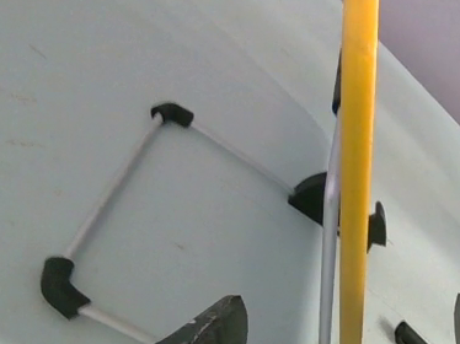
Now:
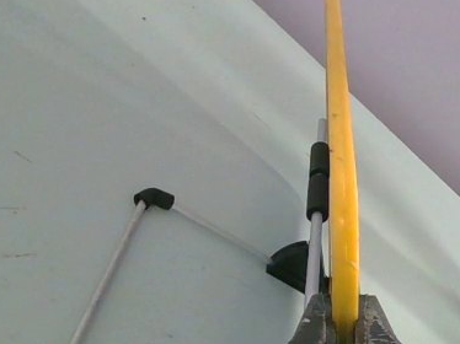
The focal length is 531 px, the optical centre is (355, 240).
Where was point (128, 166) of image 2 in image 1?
[148, 79]
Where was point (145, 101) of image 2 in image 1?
[172, 22]
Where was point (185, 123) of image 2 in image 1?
[212, 49]
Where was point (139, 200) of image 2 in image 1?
[157, 113]
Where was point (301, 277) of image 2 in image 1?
[320, 206]
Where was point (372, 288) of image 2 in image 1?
[399, 235]
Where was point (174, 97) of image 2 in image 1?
[202, 23]
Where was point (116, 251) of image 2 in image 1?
[129, 157]
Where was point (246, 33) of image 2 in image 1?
out of view
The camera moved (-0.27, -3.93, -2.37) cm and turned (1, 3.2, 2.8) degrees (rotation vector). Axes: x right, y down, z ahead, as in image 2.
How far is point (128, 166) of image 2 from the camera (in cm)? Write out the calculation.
In image 1: (148, 79)
Lens distortion: small
Corrected for the turn = (148, 79) rotated by (-1, -3.2, -2.8) degrees = (107, 97)
Shift in y = 97 − 166 = -69 px
Pixels from centre = 97 − 240 = -143 px
Depth = (focal length × move down − pixels from centre × move ahead) ÷ shift = (531 × (-3.93) − (-143) × (-2.37)) ÷ (-69) = (-2086.83 − 338.91) ÷ (-69) = -2425.74 ÷ (-69) = 35.2 cm
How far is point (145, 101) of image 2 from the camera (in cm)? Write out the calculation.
In image 1: (172, 22)
Lens distortion: small
Corrected for the turn = (172, 22) rotated by (-1, -3.2, -2.8) degrees = (129, 38)
Shift in y = 38 − 101 = -63 px
Pixels from centre = 38 − 240 = -202 px
Depth = (focal length × move down − pixels from centre × move ahead) ÷ shift = (531 × (-3.93) − (-202) × (-2.37)) ÷ (-63) = (-2086.83 − 478.74) ÷ (-63) = -2565.57 ÷ (-63) = 40.7 cm
